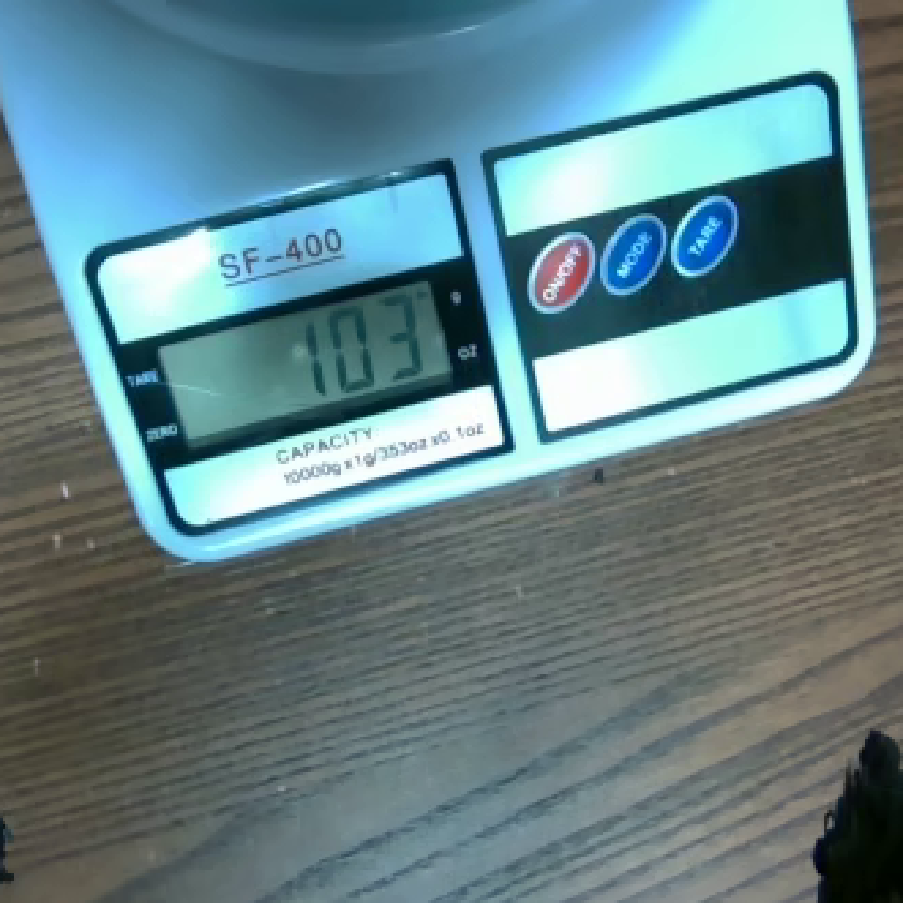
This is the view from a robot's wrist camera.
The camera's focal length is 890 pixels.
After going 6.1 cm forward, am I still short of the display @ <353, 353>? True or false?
true
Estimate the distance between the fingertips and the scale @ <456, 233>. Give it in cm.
It's 10.5 cm.
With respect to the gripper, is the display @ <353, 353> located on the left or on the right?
Left, no doubt.
